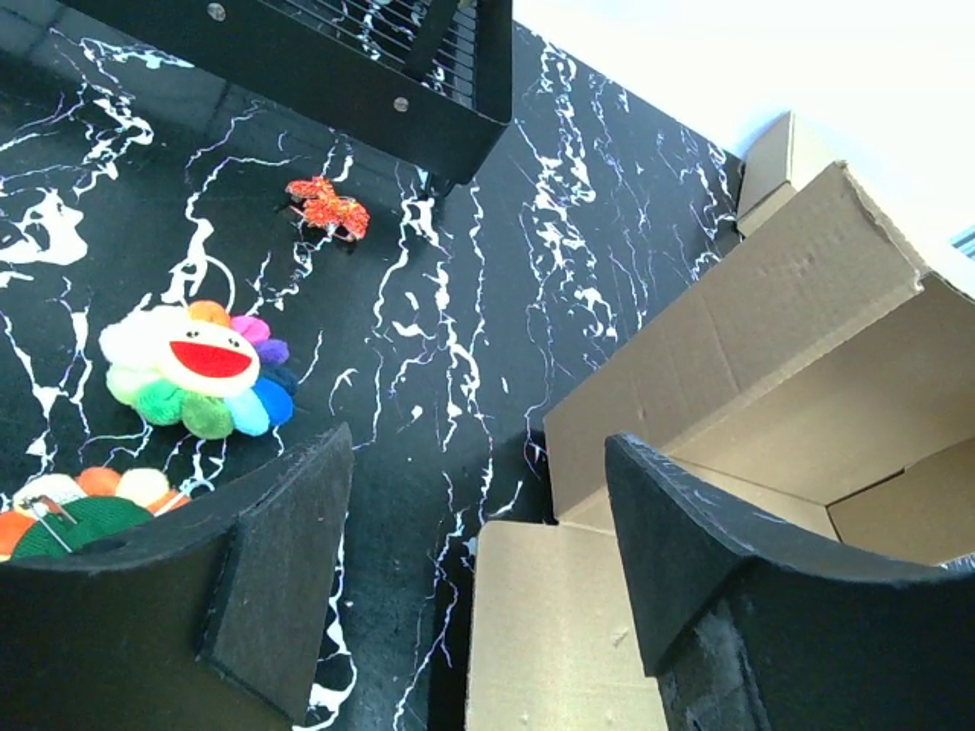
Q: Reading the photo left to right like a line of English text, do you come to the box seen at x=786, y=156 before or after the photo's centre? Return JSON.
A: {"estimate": "after"}
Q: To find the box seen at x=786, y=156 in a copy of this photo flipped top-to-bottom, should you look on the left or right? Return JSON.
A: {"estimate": "right"}
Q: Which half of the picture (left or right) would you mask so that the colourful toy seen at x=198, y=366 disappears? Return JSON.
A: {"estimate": "left"}
